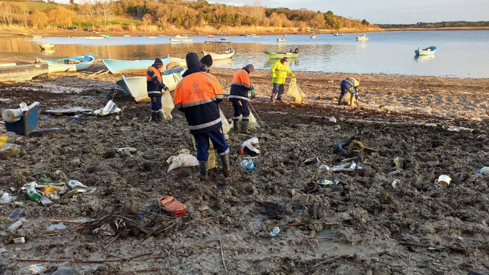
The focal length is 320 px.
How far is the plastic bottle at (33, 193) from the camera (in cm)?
406.6
